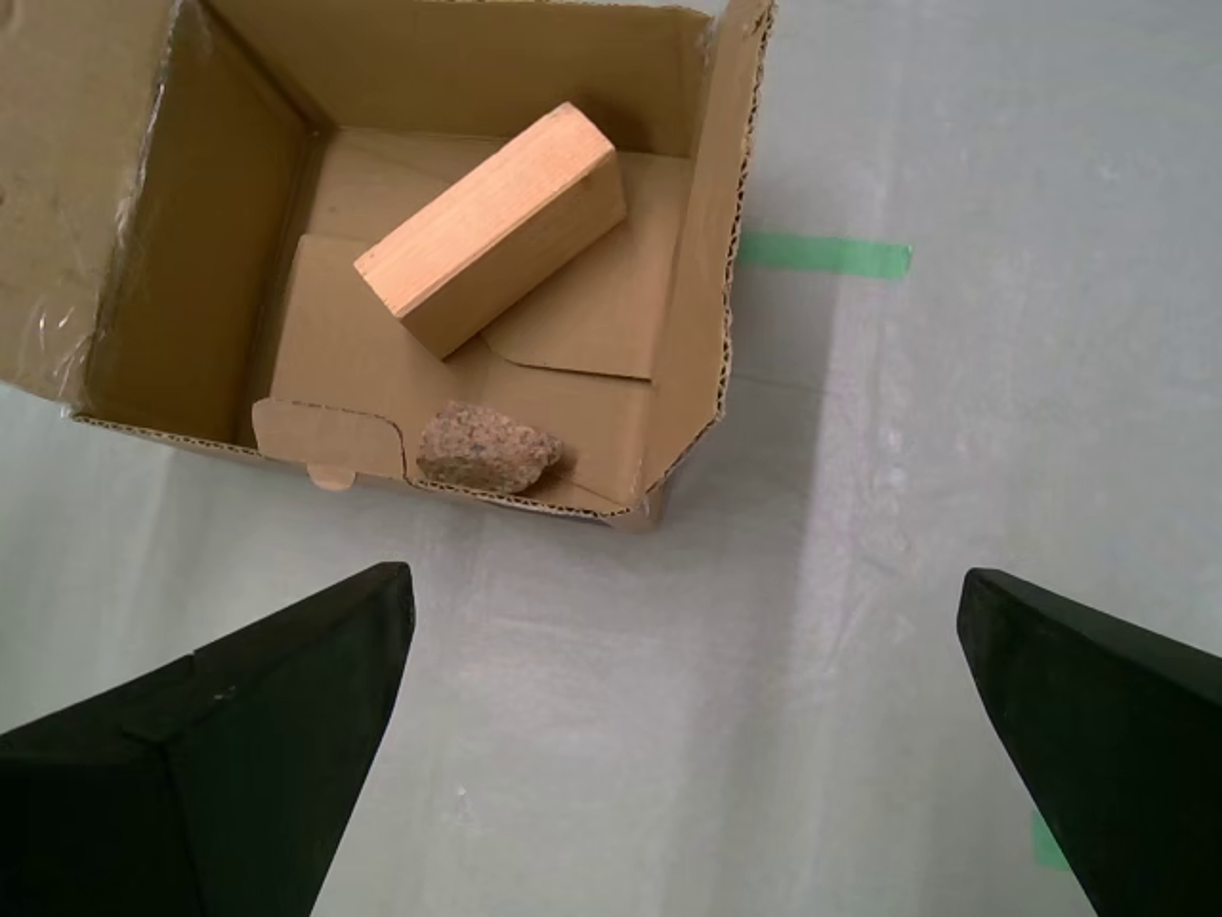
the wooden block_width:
6 cm
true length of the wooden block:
12 cm
